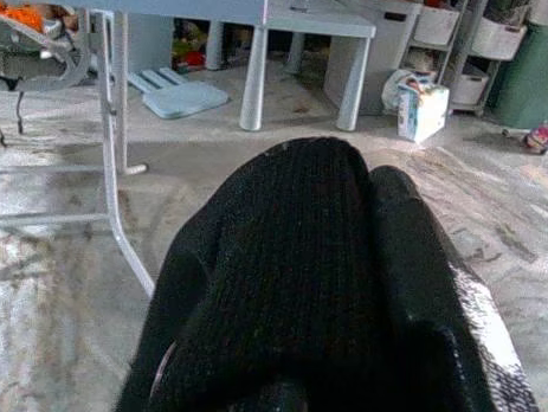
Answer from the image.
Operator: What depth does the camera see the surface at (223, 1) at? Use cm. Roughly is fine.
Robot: About 63cm.
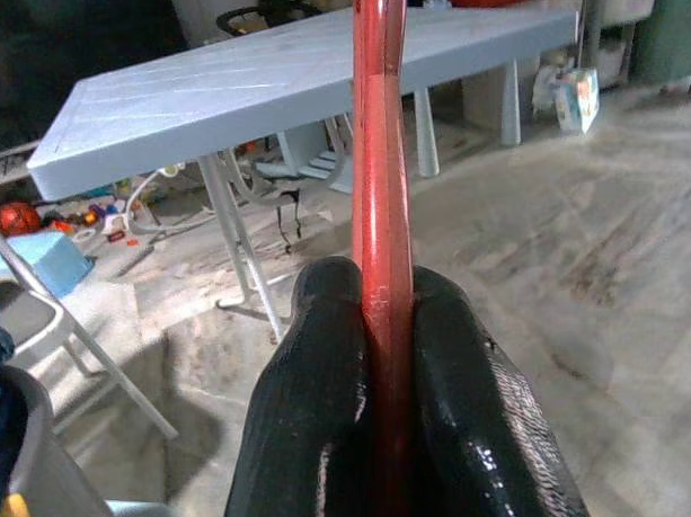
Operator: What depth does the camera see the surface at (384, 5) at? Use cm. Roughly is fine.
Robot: About 10cm.
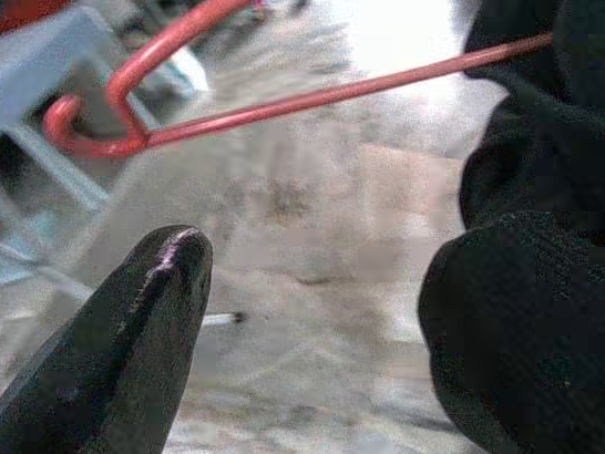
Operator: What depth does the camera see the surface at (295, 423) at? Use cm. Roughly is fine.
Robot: About 89cm.
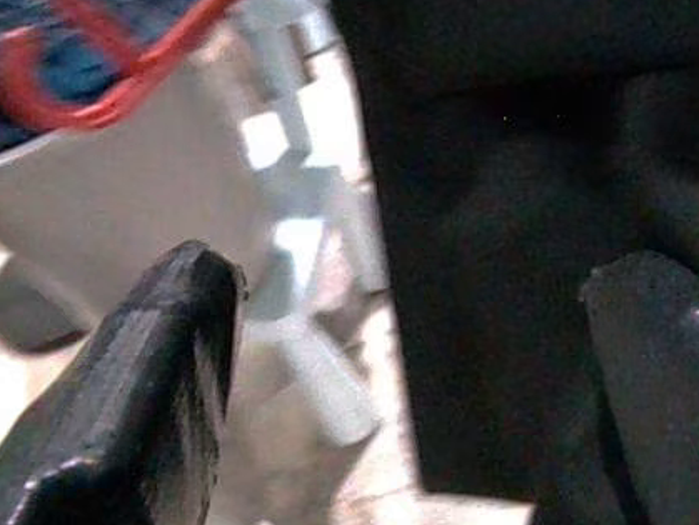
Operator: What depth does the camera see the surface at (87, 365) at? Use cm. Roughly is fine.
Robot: About 7cm.
